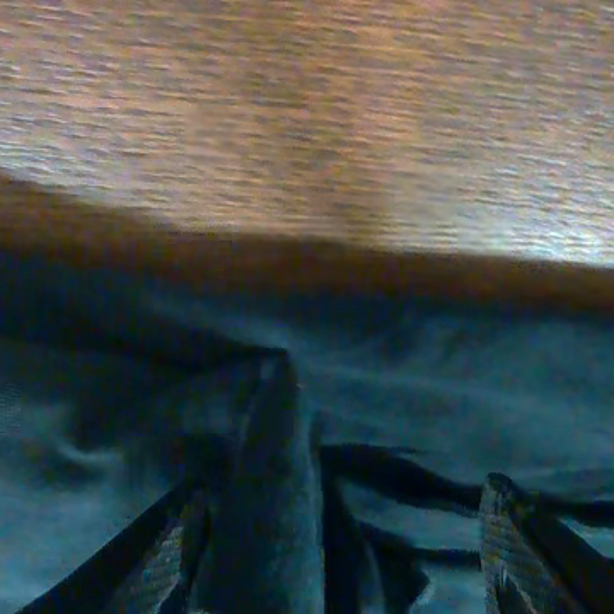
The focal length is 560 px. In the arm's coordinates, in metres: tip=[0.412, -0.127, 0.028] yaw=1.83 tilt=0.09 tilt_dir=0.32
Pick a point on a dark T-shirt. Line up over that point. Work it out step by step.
Dark T-shirt: at (314, 425)
Spot straight below the gripper: (346, 398)
Offset right in the picture ≈ -0.006 m
Offset up in the picture ≈ -0.008 m
Picture right, in the arm's axes = (cos(yaw), sin(yaw)) = (cos(1.83), sin(1.83)) = (-0.256, 0.967)
Picture up, in the arm's axes = (-sin(yaw), cos(yaw)) = (-0.967, -0.256)
Move = offset right × picture right + offset up × picture up = -0.006 × (-0.256, 0.967) + (-0.008) × (-0.967, -0.256) = (0.009, -0.004) m
Goal = tip + move = (0.412, -0.127) + (0.009, -0.004) = (0.421, -0.131) m
Distance to move = √(0.009² + (-0.004)²) = 0.010 m
Lined up before moving (within 0.02 m)? 0.010 < 0.02, so yes
